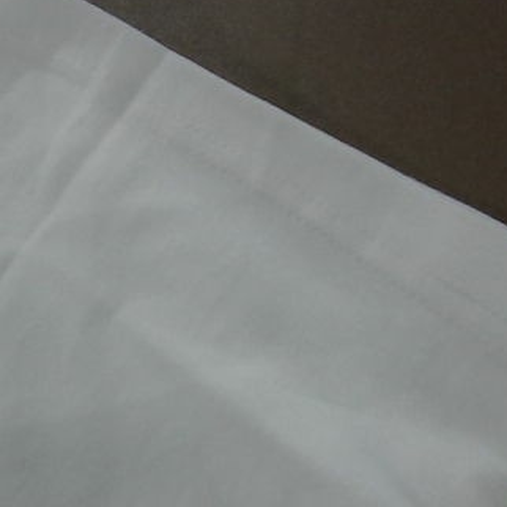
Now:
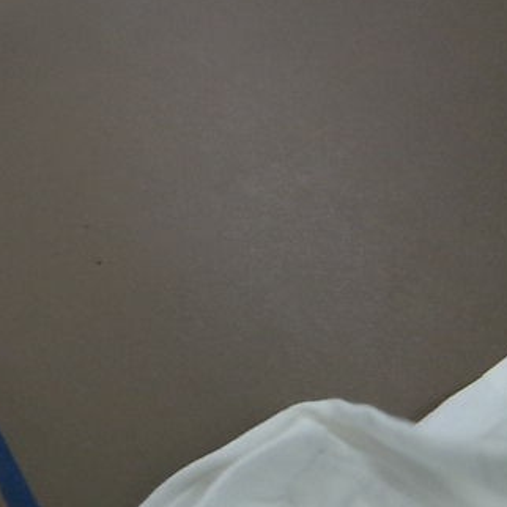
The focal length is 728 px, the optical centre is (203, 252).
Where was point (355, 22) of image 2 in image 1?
out of view
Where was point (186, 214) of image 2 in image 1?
out of view
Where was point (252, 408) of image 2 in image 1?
out of view
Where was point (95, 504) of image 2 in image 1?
out of view
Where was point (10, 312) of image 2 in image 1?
out of view
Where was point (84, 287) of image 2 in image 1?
out of view
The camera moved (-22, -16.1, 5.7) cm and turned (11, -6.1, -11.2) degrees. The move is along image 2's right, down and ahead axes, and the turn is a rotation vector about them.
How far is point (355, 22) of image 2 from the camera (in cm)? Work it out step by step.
Same point in image 1: out of view, so can't triangulate
Depth: about 35.3 cm
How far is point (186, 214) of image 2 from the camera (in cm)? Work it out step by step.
Same point in image 1: out of view, so can't triangulate
Depth: about 31.7 cm
